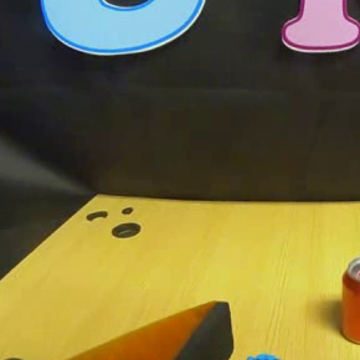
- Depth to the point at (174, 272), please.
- I'd estimate 622mm.
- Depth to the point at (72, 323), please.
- I'd estimate 526mm.
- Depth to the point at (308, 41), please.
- I'd estimate 538mm.
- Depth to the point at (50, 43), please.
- I'd estimate 668mm.
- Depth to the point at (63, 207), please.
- I'd estimate 909mm.
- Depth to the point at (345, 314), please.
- I'd estimate 394mm.
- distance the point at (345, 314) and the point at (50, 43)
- 659mm
